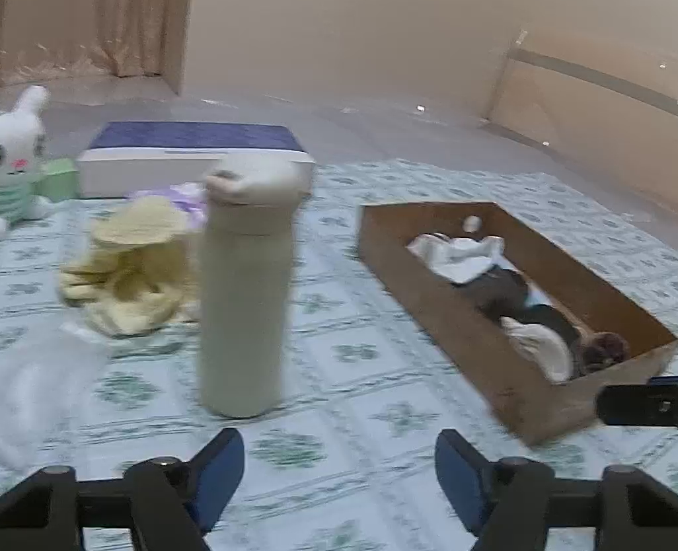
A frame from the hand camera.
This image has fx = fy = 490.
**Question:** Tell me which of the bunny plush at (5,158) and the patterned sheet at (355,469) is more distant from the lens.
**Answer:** The bunny plush

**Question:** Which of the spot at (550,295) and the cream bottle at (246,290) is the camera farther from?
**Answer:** The spot at (550,295)

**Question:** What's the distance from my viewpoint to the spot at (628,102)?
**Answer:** 132.6 cm

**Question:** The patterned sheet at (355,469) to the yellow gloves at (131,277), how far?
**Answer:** 26.8 cm

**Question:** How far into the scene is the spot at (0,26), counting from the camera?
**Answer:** 151.0 cm

